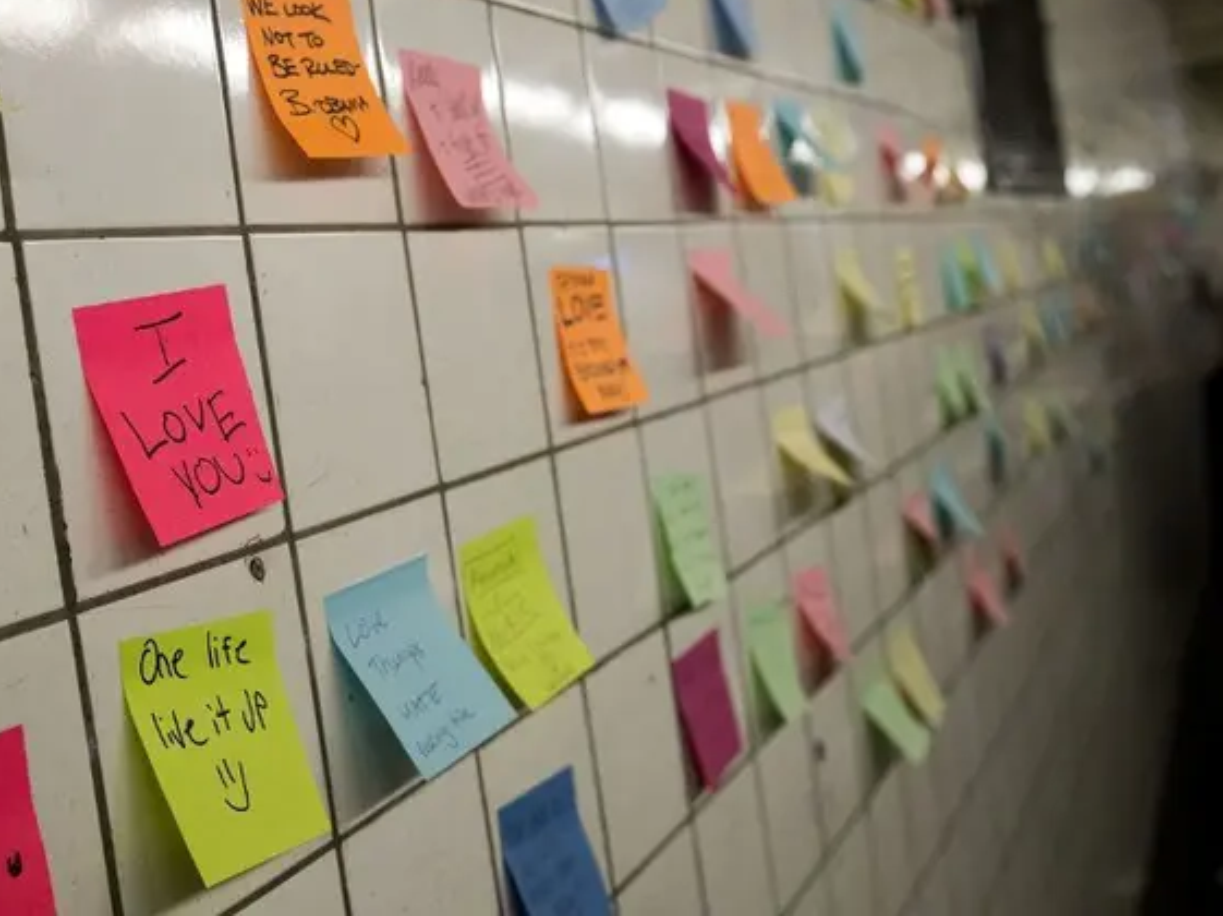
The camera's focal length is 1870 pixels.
Input: The lime green note seen at (223, 742) is how far from the camera? Report lengths in meters.
Output: 0.580 m
Input: What depth would a depth sensor at the camera report for the pink sticky note seen at (177, 408)? Report lengths in meters.
Output: 0.578 m
Input: I'd like the real length of the pink sticky note seen at (177, 408), please. Report lengths in meters.
Output: 0.074 m
Input: Distance from the pink sticky note seen at (177, 408) to the lime green note seen at (223, 742)? Report lengths in meters.
Output: 0.104 m
Input: What's the biggest dimension of the blue sticky note seen at (415, 666)? Report lengths in meters.
Output: 0.070 m
